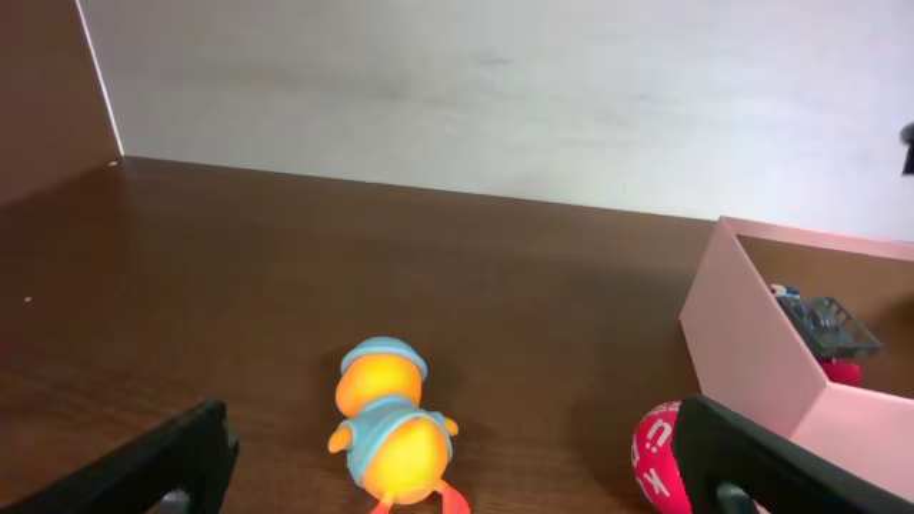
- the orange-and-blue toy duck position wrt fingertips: Left by 35 mm, down by 118 mm, forward by 105 mm
